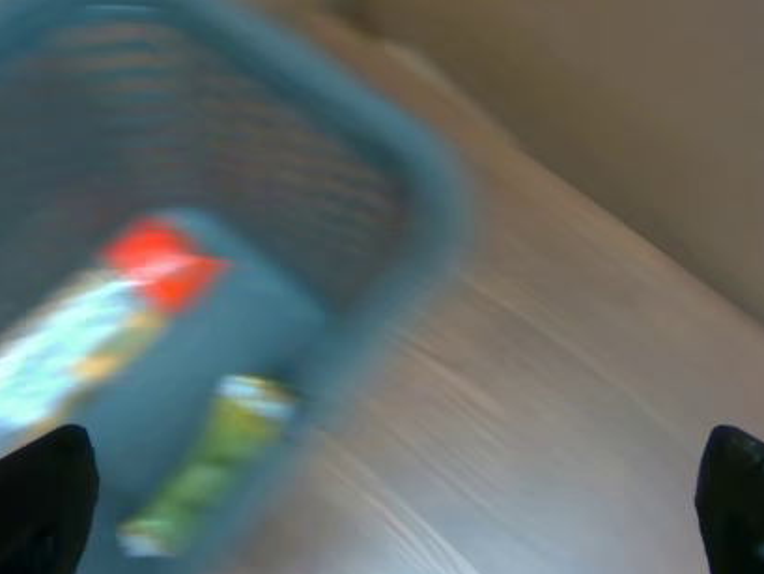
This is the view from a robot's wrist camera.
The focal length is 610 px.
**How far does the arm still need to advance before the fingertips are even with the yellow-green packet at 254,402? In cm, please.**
28.6 centimetres

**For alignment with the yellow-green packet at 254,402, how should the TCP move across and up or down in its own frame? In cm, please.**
9.8 centimetres left; 23.2 centimetres down

